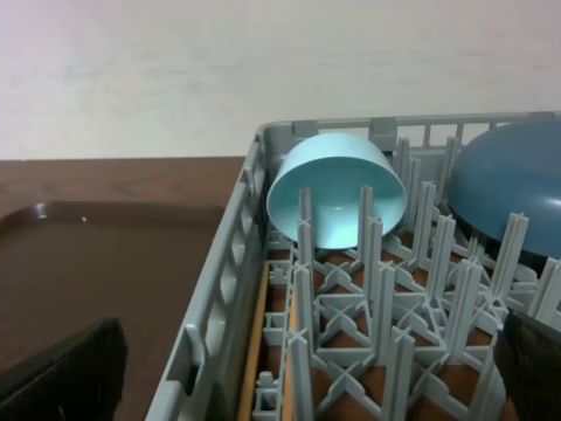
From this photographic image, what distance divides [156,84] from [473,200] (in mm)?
492

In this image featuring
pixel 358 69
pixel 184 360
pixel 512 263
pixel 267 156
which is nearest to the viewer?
pixel 184 360

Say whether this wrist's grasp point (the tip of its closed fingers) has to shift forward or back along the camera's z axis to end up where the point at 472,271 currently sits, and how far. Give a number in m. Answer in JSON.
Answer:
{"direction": "forward", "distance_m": 0.132}

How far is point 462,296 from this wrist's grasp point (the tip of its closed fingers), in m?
0.18

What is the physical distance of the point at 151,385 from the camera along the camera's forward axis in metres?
0.28

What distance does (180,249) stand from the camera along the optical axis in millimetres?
413

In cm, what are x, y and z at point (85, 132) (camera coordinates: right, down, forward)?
(-32.7, -13.1, 65.9)

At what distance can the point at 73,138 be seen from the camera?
0.67 m

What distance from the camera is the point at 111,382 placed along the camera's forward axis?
9.0 cm

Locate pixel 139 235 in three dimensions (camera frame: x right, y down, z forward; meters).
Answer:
(-0.159, 0.029, 0.442)

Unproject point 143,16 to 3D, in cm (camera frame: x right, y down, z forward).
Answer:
(-19.5, -27.6, 55.1)

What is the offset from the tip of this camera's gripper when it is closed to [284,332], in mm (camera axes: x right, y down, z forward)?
(-2, 60, 199)

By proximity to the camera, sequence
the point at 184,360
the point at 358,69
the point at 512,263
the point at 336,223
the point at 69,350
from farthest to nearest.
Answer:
the point at 358,69 → the point at 336,223 → the point at 512,263 → the point at 184,360 → the point at 69,350

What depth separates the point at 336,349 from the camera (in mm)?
275

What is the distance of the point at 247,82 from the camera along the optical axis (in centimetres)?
57.3

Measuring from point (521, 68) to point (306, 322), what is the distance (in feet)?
1.60

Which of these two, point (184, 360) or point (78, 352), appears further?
point (184, 360)

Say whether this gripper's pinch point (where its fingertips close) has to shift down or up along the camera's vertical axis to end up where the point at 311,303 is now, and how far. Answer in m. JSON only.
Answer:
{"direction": "down", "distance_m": 0.027}

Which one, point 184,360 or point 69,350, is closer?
point 69,350

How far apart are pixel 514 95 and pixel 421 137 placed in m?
0.19

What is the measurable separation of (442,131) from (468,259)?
0.588 feet

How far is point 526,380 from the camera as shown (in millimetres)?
78

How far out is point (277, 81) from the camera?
1.853 feet

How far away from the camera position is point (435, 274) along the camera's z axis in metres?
0.30

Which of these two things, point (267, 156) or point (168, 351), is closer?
point (168, 351)

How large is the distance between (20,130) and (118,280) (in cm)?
46.1

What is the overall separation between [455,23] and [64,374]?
0.57 meters
